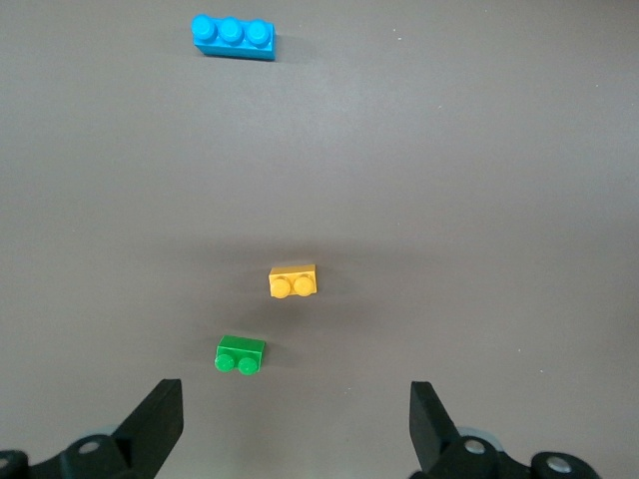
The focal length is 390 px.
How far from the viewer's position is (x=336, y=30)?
1.620 ft

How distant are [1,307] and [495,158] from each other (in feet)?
2.400

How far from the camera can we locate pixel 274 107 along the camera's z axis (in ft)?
1.674

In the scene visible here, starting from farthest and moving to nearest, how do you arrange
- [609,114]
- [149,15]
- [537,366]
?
1. [537,366]
2. [609,114]
3. [149,15]

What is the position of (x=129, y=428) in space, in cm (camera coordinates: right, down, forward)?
(-5.9, 5.6, 11.7)

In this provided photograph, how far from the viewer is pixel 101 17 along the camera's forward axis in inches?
19.03

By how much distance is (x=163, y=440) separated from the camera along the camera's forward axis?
0.434 feet

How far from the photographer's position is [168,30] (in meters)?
0.489

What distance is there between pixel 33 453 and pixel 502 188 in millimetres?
812

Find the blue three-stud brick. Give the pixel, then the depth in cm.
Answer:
(233, 38), 44.8 cm

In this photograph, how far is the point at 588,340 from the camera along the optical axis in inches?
23.11

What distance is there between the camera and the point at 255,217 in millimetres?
537

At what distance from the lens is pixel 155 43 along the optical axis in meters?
0.491

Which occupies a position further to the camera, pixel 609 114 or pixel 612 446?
pixel 612 446

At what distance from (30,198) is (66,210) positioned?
0.049 metres

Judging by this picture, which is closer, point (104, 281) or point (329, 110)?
point (329, 110)

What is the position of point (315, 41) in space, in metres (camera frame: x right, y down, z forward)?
(-0.010, -0.261, 0.496)

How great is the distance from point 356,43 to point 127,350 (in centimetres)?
54.0

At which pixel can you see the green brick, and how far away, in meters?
[242, 355], 0.531 meters
